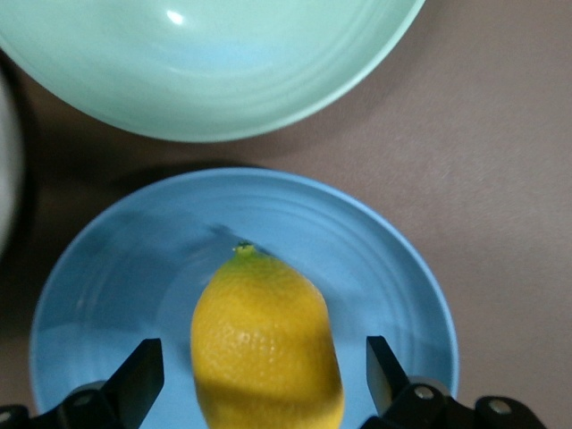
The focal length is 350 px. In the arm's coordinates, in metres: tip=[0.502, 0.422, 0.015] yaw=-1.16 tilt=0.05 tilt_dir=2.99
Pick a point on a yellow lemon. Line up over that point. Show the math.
Yellow lemon: at (266, 344)
Going straight down, the gripper lands at: (265, 341)
Error right in the image: about 0.005 m
Error up in the image: about 0.021 m
Image right, in the arm's axes = (cos(yaw), sin(yaw)) = (cos(-1.16), sin(-1.16)) = (0.399, -0.917)
Image up, in the arm's axes = (-sin(yaw), cos(yaw)) = (0.917, 0.399)
Move = error right * image right + error up * image up = 0.005 * (0.399, -0.917) + 0.021 * (0.917, 0.399) = (0.021, 0.004) m
Target = tip + move = (0.502, 0.422) + (0.021, 0.004) = (0.523, 0.426) m
Distance to move = sqrt(0.021^2 + 0.004^2) = 0.021 m
Lined up before the move (within 0.02 m)? 0.021 >= 0.02, so no
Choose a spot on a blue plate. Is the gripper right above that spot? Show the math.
Blue plate: at (116, 285)
Going straight down, the gripper lands at: (265, 341)
Error right in the image: about -0.068 m
Error up in the image: about 0.029 m
Image right, in the arm's axes = (cos(yaw), sin(yaw)) = (cos(-1.16), sin(-1.16)) = (0.399, -0.917)
Image up, in the arm's axes = (-sin(yaw), cos(yaw)) = (0.917, 0.399)
Move = error right * image right + error up * image up = -0.068 * (0.399, -0.917) + 0.029 * (0.917, 0.399) = (-0.001, 0.074) m
Target = tip + move = (0.502, 0.422) + (-0.001, 0.074) = (0.501, 0.496) m
Distance to move = sqrt((-0.001)^2 + 0.074^2) = 0.074 m
Lined up (within 0.02 m)? 0.074 >= 0.02, so no
